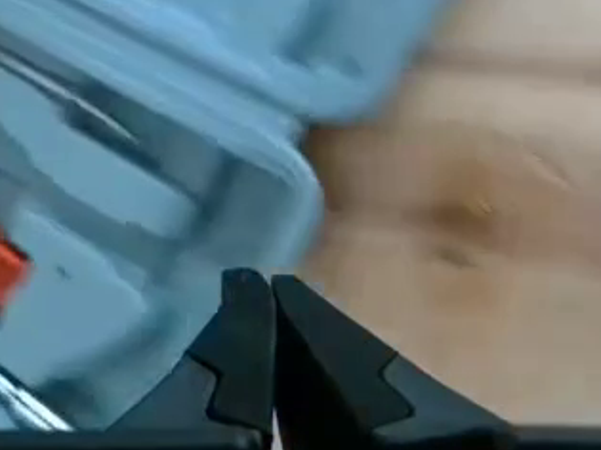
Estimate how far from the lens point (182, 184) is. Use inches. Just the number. 6.7
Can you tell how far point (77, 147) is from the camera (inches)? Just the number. 6.7
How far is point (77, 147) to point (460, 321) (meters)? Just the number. 0.114
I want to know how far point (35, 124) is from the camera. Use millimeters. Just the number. 174
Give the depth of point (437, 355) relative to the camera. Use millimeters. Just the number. 167
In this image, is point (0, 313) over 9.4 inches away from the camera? no
